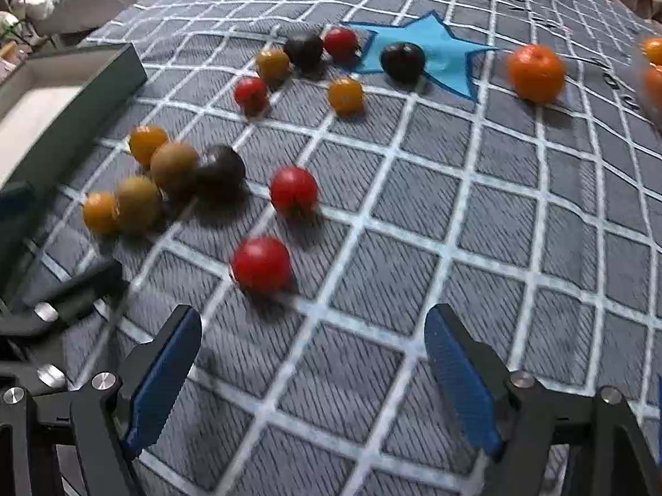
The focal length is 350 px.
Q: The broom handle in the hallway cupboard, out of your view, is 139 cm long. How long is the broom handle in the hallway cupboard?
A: The broom handle is 139 cm long.
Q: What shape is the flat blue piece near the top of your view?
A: A pointed star shape
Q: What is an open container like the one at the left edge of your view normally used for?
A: It is normally used for holding or carrying things.
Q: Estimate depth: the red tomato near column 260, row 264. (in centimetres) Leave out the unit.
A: 12.3
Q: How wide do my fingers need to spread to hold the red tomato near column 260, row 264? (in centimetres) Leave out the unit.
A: 2.1
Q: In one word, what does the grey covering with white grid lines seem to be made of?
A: Fabric
